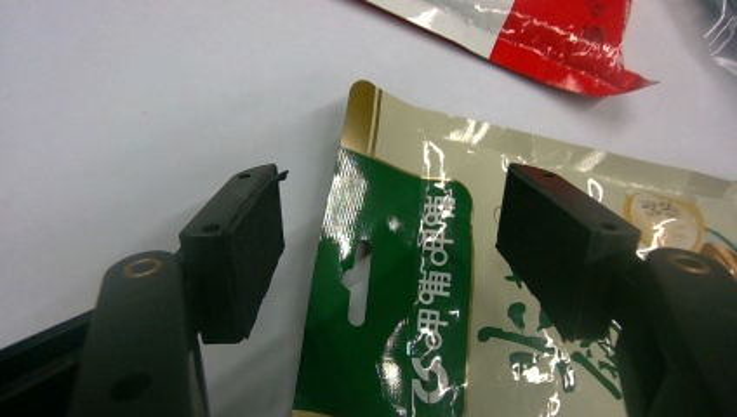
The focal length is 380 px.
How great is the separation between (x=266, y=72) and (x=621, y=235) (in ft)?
0.390

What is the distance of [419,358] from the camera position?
103mm

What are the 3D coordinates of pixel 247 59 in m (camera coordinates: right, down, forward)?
(-0.043, -0.054, 0.135)

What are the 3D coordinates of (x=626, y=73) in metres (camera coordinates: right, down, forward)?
(0.108, -0.057, 0.157)

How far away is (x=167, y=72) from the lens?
0.127 m

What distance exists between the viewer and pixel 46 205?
105mm

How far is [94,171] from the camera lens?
0.111 m

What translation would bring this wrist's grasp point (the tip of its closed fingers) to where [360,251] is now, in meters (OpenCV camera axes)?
(-0.007, 0.017, 0.002)

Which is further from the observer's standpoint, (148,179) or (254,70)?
(254,70)

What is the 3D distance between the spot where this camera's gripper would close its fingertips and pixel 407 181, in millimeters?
16

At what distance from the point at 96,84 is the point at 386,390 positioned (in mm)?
129

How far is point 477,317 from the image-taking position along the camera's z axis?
0.110m

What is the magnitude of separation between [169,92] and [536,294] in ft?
0.413

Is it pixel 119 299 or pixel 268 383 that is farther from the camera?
pixel 268 383

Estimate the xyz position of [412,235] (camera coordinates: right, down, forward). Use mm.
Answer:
(14, 8, 116)

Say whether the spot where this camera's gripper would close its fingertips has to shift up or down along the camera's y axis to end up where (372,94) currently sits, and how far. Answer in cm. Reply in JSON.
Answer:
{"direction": "up", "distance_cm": 3.2}

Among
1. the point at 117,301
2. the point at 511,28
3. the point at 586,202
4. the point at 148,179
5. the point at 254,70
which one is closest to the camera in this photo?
the point at 117,301

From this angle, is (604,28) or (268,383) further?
(604,28)

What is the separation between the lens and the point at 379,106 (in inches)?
4.85

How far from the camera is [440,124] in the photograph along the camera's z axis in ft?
0.441

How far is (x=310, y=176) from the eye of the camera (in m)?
0.124

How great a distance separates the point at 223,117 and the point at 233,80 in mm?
15

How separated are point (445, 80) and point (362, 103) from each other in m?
0.049

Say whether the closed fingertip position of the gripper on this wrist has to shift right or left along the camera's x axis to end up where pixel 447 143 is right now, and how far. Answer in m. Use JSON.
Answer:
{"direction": "right", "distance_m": 0.023}

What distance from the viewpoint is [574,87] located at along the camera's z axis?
0.155 meters

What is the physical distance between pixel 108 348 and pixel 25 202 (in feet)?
0.267

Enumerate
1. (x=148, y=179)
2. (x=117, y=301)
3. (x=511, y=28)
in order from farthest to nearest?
(x=511, y=28)
(x=148, y=179)
(x=117, y=301)
